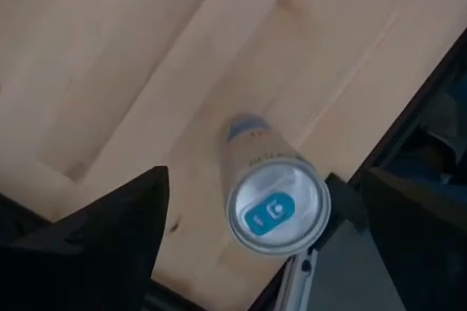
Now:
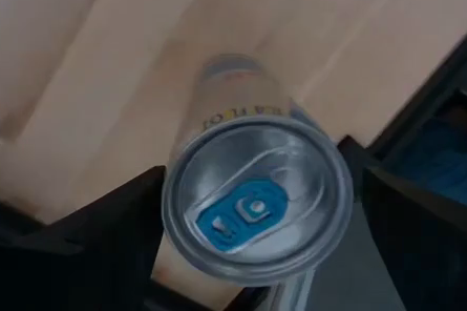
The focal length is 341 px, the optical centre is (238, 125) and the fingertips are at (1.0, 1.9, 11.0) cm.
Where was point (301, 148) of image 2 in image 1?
[302, 177]
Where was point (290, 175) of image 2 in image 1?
[295, 192]
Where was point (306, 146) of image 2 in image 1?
[304, 176]
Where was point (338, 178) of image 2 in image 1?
[322, 195]
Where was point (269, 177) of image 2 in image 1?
[284, 192]
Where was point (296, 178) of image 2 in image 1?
[299, 194]
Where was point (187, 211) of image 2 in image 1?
[240, 215]
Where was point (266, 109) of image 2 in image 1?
[283, 154]
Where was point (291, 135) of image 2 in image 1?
[296, 169]
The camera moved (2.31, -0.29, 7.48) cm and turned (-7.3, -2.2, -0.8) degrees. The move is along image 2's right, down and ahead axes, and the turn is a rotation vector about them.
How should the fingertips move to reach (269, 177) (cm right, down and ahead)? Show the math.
In image 1: (284, 192)
Lens distortion: small
Corrected for the turn = (284, 192) rotated by (7.3, 2.2, 0.8) degrees = (296, 149)
Shift in y = 149 - 177 = -28 px
Pixels from centre = 149 - 125 = 24 px
Depth = (focal length * move down - pixels from centre * move ahead) / shift = (341 * (-0.29) - 24 * 7.48) / (-28) = (-98.89 - 179.52) / (-28) = -278.41 / (-28) = 9.9 cm
Right of the camera = (x - centre x) * depth / focal length = (269 - 238) * 9.9 / 341 = 0.9 cm
Down from the camera = (y - centre y) * depth / focal length = (177 - 125) * 9.9 / 341 = 1.5 cm
Offset = (right, down, depth) - fingertips = (0.9, 1.5, 9.9) - (1.0, 1.9, 11.0) = (-0.1, -0.4, -1.1) cm
Is that point where the fingertips would close? yes
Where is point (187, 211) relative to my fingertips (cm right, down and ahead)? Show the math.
In image 1: (240, 215)
Lens distortion: small
Corrected for the turn = (240, 215) rotated by (7.3, 2.2, 0.8) degrees = (252, 170)
Shift in x = 252 - 187 = 65 px
Pixels from centre = 252 - 238 = 14 px
Depth = (focal length * move right - pixels from centre * move ahead) / shift = (341 * 2.31 - 14 * 7.48) / 65 = (787.71 - 104.72) / 65 = 682.99 / 65 = 10.5 cm
Right of the camera = (x - centre x) * depth / focal length = (187 - 238) * 10.5 / 341 = -1.6 cm
Down from the camera = (y - centre y) * depth / focal length = (211 - 125) * 10.5 / 341 = 2.6 cm
Offset = (right, down, depth) - fingertips = (-1.6, 2.6, 10.5) - (1.0, 1.9, 11.0) = (-2.6, 0.7, -0.5) cm
Is that point where the fingertips would close? maybe
